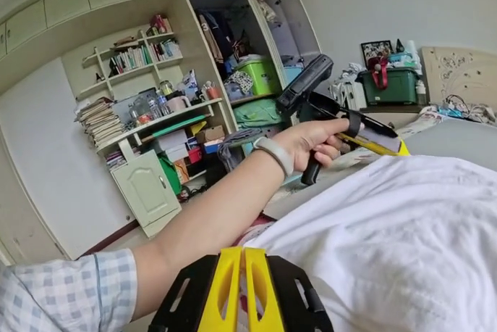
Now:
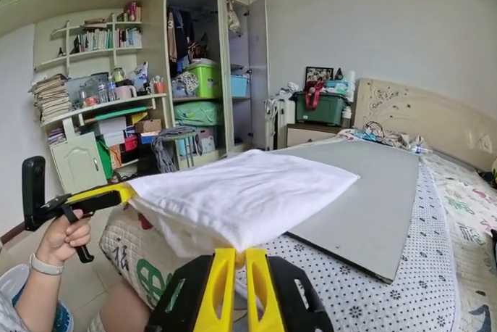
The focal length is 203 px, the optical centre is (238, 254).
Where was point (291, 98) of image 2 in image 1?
[356, 79]
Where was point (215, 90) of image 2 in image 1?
[272, 86]
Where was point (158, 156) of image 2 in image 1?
[227, 164]
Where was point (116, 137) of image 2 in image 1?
[179, 151]
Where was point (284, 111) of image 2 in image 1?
[353, 95]
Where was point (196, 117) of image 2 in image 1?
[259, 117]
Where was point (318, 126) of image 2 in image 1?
[395, 107]
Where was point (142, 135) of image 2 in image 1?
[205, 144]
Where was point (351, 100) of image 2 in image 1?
[421, 73]
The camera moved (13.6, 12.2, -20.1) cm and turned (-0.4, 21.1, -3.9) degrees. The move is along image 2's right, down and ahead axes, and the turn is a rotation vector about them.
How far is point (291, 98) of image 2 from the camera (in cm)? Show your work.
Match in image 1: (356, 79)
Lens distortion: too large to triangulate
Depth ≈ 221.7 cm
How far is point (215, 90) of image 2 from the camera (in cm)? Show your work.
Match in image 1: (272, 86)
Lens distortion: too large to triangulate
Depth ≈ 242.9 cm
